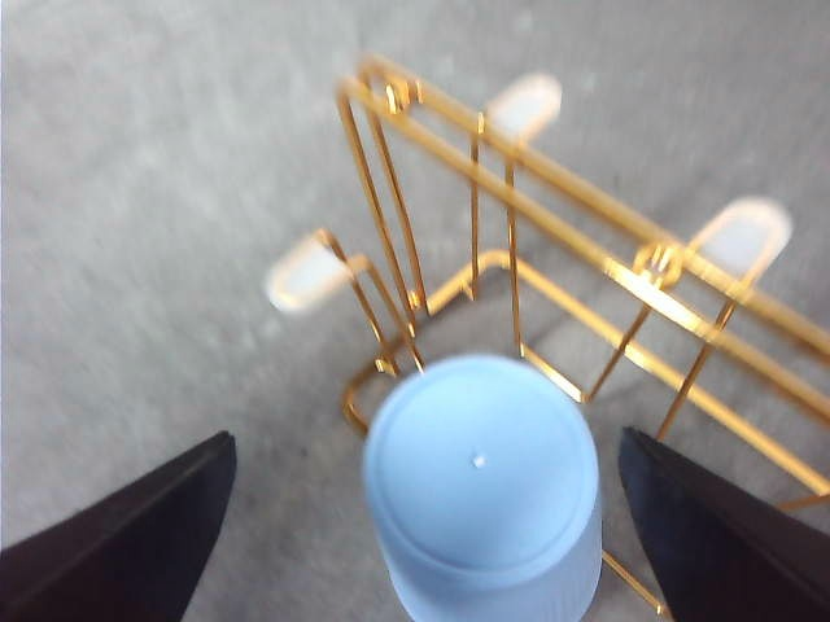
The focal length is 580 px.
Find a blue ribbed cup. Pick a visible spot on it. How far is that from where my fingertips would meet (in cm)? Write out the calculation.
Where the fingertips would meet: pixel (430, 449), depth ≈ 12.3 cm
Blue ribbed cup: pixel (483, 473), depth ≈ 13.9 cm
Forward = object depth − fingertip depth = 13.9 − 12.3 = 1.6 cm
Right of the fingertips ≈ 1.3 cm
Down from the fingertips ≈ 0.9 cm
Distance = √(forward² + right² + down²) = √(1.6² + 1.3² + 0.9²) = 2.2 cm
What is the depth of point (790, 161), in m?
0.338
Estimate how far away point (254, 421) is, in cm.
31.4
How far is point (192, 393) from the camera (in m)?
0.328
